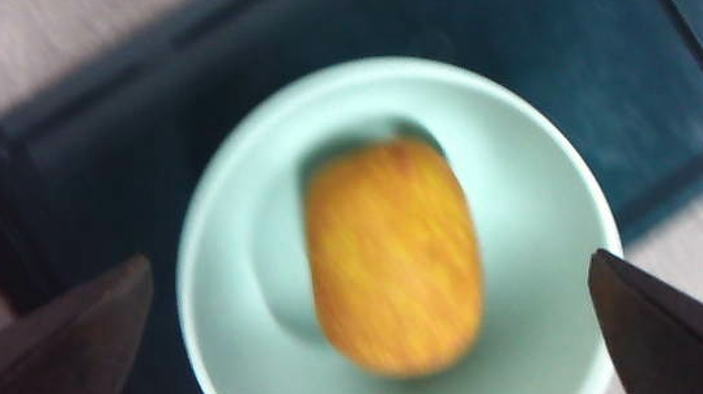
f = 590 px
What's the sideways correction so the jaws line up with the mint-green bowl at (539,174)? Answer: 5.0 cm to the right.
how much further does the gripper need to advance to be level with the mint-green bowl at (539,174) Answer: 6.2 cm.
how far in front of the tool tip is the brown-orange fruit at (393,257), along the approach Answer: 5.0 cm.
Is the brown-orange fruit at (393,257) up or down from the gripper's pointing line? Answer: Down.
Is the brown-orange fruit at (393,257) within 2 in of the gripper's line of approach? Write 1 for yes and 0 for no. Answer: 1
